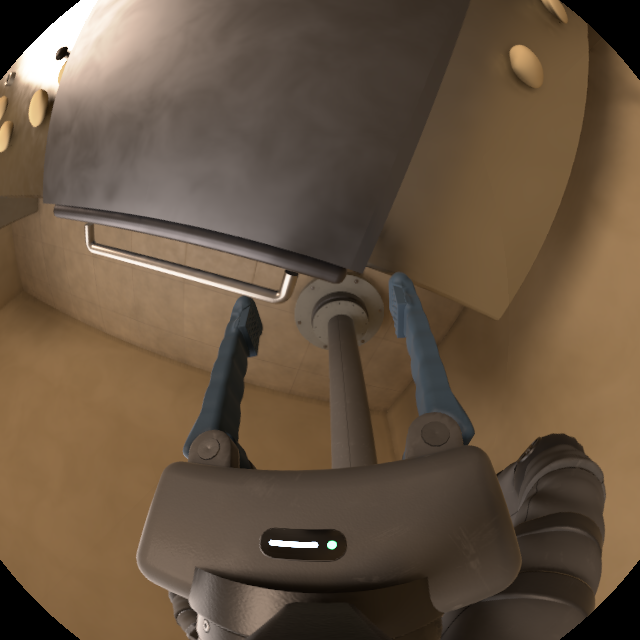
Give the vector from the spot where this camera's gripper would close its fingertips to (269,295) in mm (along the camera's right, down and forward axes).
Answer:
(-58, -15, 87)

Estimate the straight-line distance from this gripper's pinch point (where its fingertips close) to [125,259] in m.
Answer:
0.264

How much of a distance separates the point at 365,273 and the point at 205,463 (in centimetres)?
133.0

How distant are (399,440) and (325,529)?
1.995 m

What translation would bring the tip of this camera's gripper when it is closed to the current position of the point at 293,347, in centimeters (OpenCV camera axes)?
(-18.2, 19.9, 144.5)

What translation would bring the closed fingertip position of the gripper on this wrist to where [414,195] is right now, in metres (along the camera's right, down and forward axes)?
(0.183, -0.231, 0.227)

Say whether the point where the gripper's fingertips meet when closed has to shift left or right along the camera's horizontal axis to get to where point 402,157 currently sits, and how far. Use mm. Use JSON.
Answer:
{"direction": "right", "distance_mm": 61}

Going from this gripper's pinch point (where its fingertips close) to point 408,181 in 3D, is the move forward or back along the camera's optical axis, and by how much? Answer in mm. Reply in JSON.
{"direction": "forward", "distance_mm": 212}

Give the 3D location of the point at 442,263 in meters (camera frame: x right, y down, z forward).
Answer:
(0.273, -0.126, 0.480)

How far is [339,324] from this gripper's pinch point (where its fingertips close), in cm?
105.9

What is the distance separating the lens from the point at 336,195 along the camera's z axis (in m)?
0.167

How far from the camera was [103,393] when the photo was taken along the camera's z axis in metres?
1.190

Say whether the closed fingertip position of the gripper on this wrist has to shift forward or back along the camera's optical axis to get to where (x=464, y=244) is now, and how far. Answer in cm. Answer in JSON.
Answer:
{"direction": "forward", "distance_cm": 27.5}

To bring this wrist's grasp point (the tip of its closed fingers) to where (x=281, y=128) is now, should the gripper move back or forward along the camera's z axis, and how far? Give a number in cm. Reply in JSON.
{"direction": "back", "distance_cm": 4.0}

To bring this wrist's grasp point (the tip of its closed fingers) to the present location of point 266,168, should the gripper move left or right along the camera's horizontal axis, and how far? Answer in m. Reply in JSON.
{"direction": "left", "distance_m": 0.042}

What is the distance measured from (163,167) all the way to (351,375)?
0.896 meters

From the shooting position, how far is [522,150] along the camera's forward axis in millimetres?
308

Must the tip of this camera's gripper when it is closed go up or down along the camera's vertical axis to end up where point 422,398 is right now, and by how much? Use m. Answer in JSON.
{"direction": "down", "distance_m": 0.043}

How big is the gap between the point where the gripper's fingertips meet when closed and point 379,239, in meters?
0.339

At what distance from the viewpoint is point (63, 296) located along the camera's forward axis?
1364 mm
